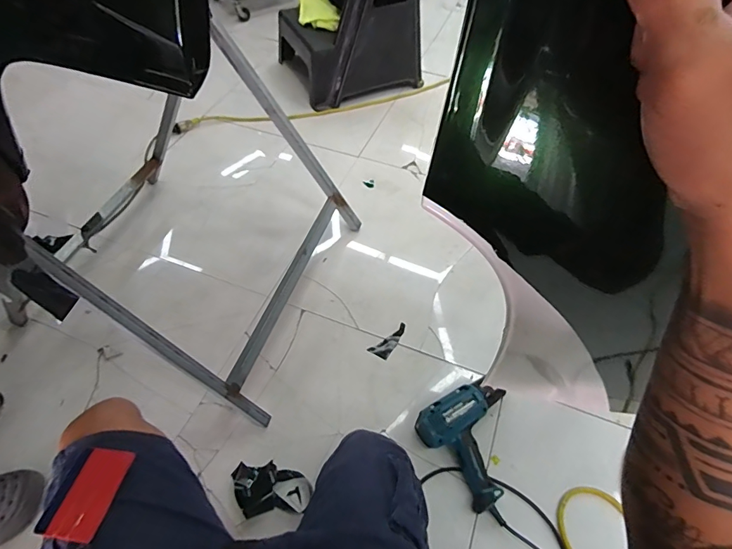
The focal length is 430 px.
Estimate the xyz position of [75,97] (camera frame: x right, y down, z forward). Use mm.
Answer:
(-995, -604, 1460)

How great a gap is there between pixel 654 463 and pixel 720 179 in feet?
0.499

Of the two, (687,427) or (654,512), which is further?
(654,512)

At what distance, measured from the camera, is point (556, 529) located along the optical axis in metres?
0.788

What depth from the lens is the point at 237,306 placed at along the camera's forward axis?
1042 mm

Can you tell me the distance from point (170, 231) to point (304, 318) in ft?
1.574

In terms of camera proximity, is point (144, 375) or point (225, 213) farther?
point (225, 213)

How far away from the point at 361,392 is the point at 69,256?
0.773m

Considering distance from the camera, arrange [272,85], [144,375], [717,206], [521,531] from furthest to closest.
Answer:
[272,85], [144,375], [521,531], [717,206]

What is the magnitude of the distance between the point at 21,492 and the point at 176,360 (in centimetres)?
37.4

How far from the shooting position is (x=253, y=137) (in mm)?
1490

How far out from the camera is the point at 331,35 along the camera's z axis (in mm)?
1537

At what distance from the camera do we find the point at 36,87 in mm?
1332

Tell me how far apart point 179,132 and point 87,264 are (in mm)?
587

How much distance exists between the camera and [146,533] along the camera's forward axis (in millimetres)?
498

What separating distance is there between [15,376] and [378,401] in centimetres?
80.3

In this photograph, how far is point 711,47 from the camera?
12.5 cm

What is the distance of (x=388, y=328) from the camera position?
40.58 inches

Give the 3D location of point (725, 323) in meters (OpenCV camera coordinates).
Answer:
(0.143, 0.020, 0.172)

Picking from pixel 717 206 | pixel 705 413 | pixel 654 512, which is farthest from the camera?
pixel 654 512

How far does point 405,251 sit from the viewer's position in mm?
1188

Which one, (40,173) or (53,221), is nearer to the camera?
(53,221)

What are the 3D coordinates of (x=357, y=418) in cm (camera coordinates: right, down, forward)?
(-1.8, 30.4, 90.2)
